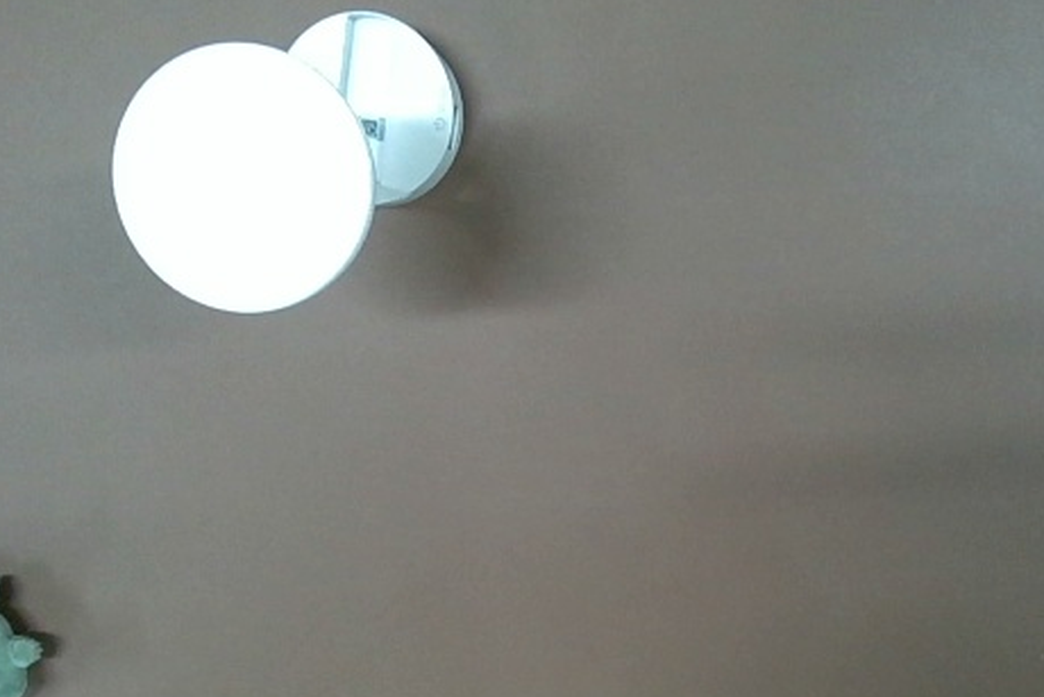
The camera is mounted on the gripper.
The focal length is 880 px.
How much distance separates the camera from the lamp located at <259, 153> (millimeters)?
392 mm

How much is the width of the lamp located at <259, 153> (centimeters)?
11 cm

